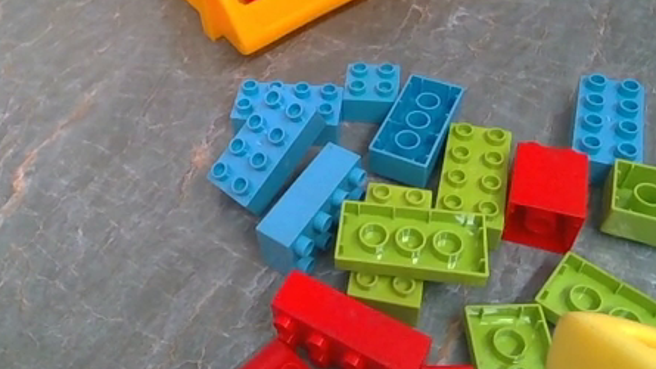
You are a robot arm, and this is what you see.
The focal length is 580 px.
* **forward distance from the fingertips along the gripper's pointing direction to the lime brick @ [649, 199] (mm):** 163
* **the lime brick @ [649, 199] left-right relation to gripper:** right
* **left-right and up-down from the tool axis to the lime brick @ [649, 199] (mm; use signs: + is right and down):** (184, 79)
